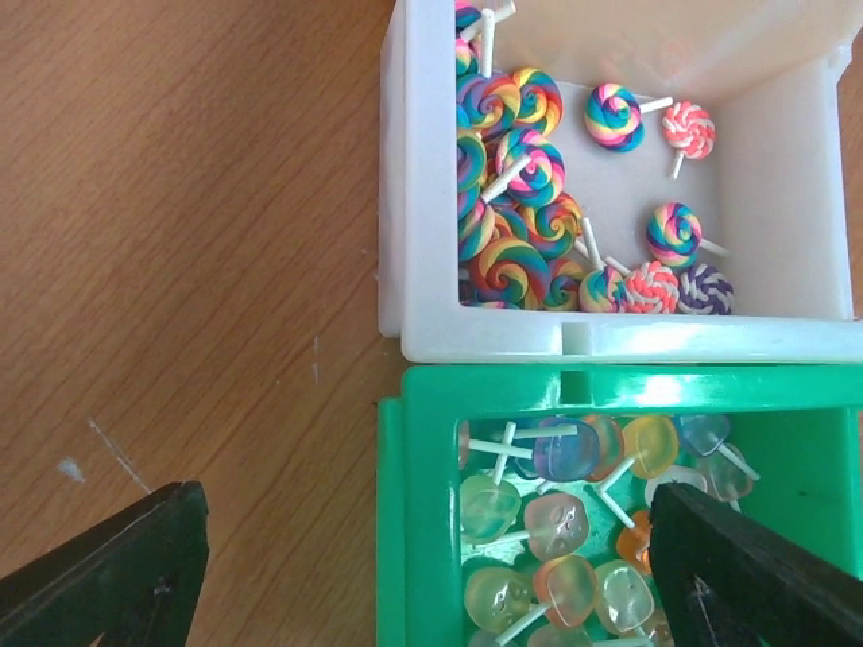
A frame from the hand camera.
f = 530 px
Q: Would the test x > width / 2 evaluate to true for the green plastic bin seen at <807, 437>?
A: yes
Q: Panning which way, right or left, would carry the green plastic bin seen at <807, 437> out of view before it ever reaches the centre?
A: left
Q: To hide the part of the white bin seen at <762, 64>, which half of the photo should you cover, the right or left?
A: right
